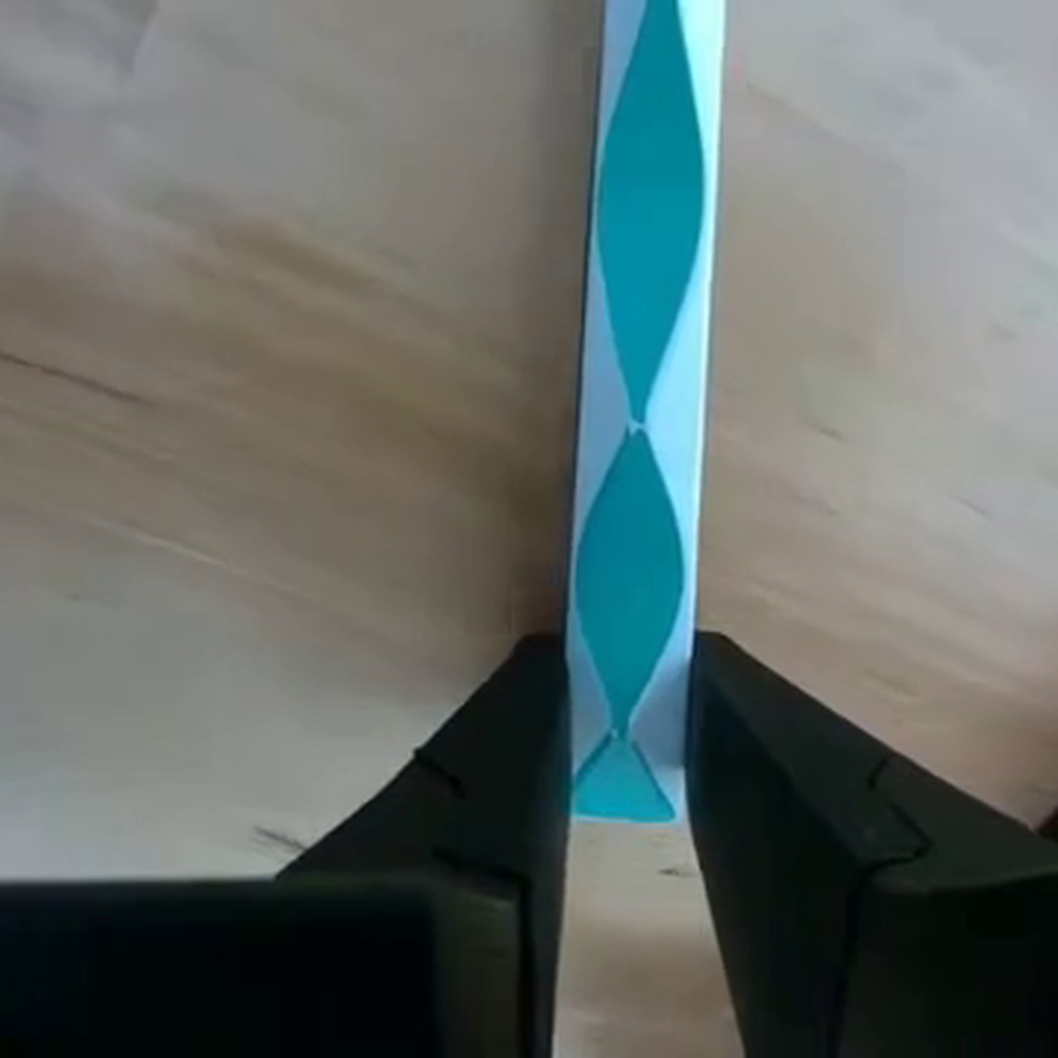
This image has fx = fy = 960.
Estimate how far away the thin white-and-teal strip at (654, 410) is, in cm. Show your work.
True size: about 1.1 cm
Edge pixels: (580, 407), (703, 413)
Size in pixels = sqrt((703 - 580)^2 + (413 - 407)^2) = 123 px
Depth = focal length * true size / size in pixels = 960 * 1.1 / 123 = 8.6 cm
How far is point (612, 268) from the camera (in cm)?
8.3
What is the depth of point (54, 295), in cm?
8.3
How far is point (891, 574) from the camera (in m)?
0.112
